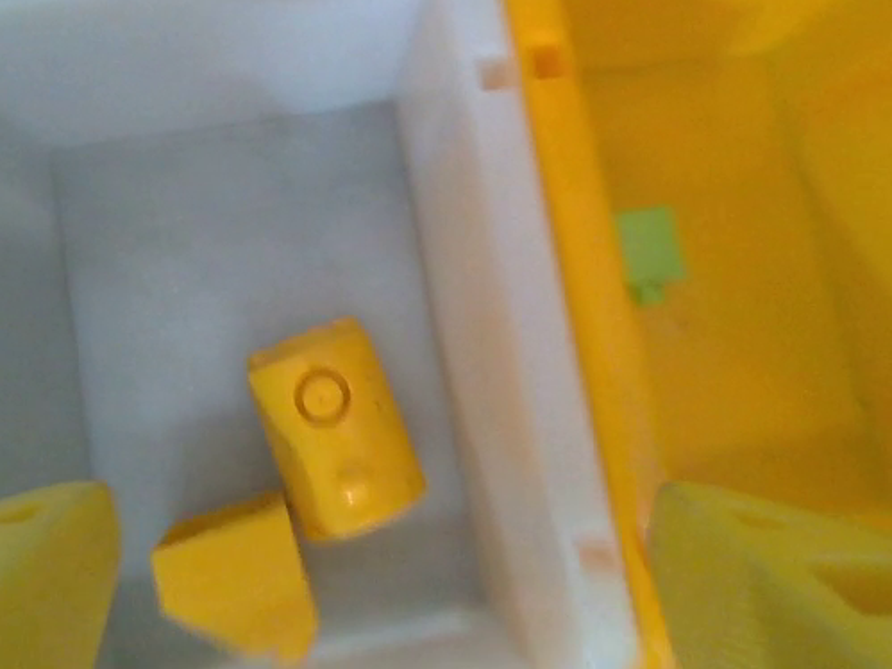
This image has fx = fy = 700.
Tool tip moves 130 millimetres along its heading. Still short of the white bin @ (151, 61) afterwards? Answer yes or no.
No

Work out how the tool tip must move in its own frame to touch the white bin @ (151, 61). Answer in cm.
Left by 5.1 centimetres, up by 4.4 centimetres, forward by 8.9 centimetres

